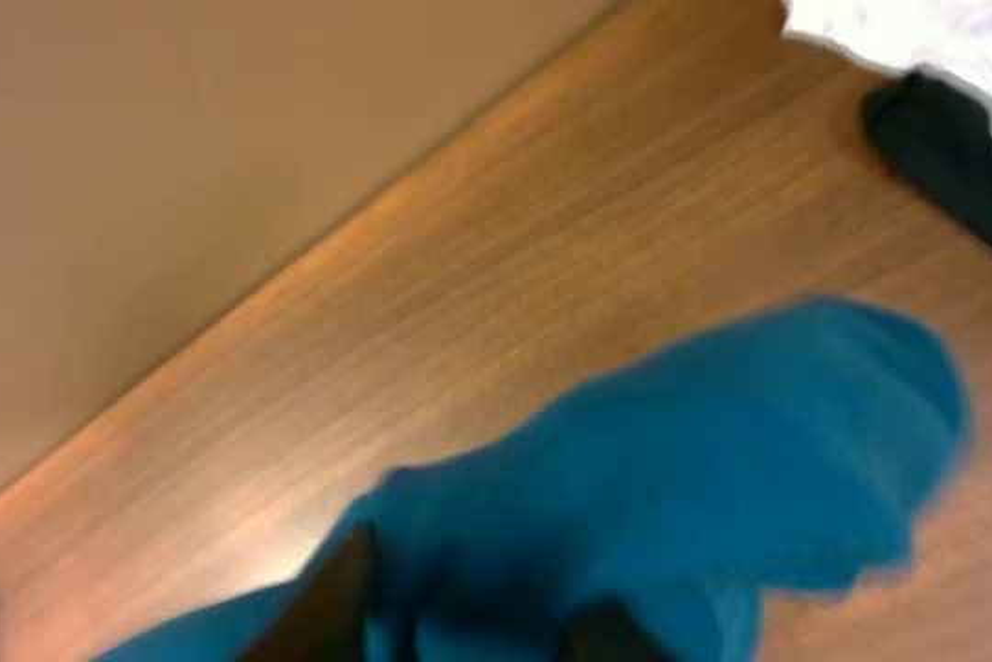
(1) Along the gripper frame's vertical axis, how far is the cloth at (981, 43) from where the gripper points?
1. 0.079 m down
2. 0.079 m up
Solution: 2
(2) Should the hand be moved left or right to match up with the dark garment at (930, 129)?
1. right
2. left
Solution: 1
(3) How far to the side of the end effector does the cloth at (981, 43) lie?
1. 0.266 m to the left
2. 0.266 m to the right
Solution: 2
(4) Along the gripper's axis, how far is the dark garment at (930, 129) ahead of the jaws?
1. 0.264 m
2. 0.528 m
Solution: 1
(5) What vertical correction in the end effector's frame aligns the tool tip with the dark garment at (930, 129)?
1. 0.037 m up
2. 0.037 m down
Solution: 1
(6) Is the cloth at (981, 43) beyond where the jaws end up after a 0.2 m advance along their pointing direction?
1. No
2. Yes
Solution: 2
